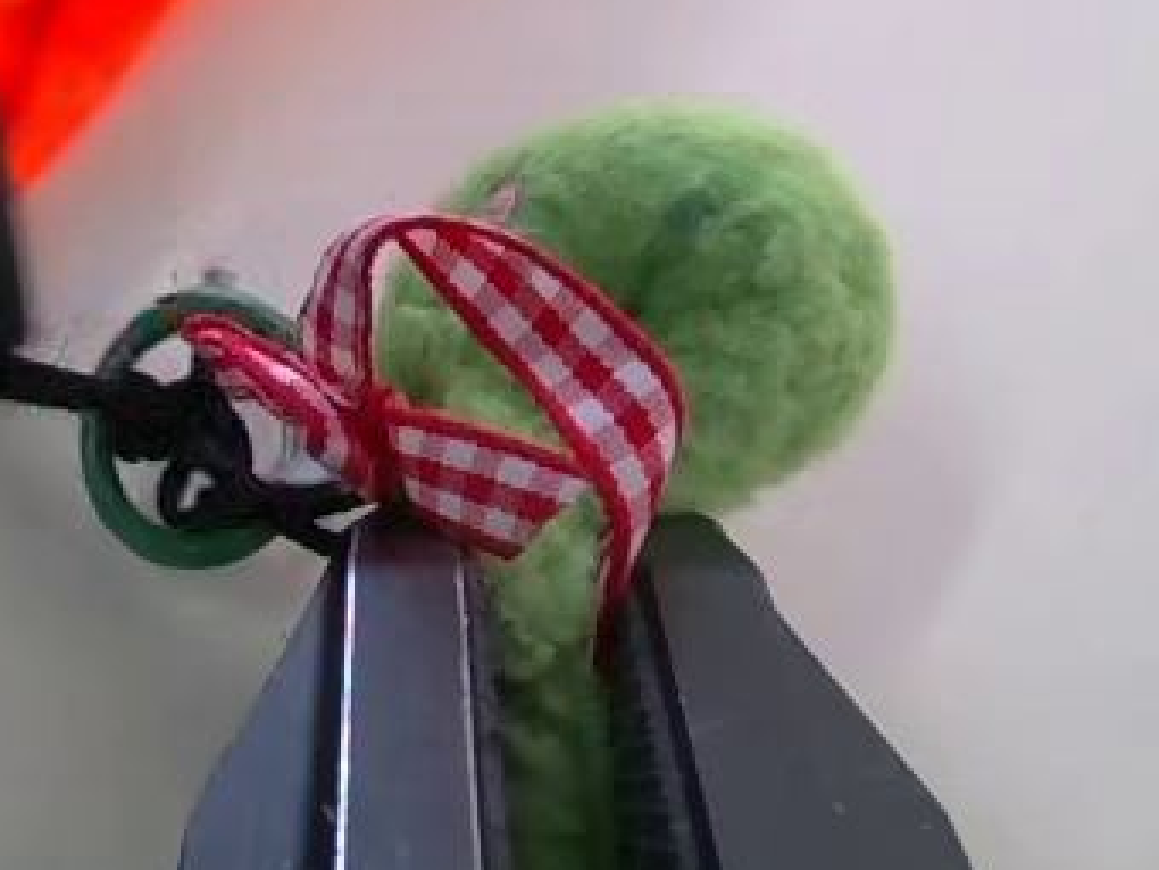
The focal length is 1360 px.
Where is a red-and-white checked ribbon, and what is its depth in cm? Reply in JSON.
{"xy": [482, 482], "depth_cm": 8.0}
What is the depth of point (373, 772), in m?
0.063
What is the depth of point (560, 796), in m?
0.073
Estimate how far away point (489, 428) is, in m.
0.086
